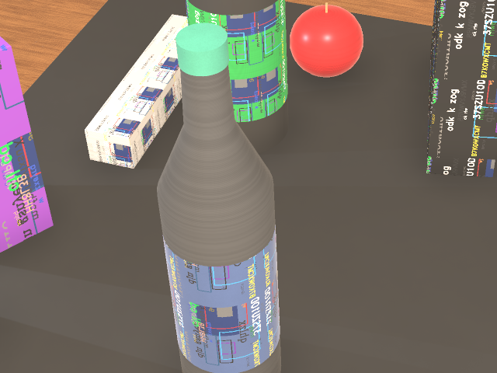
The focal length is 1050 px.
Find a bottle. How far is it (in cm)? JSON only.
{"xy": [218, 223], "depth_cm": 65.6}
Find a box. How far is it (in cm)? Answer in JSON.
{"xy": [139, 102], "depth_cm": 100.5}
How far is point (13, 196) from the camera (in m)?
0.89
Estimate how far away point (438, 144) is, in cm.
94.0
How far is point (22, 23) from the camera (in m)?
2.78
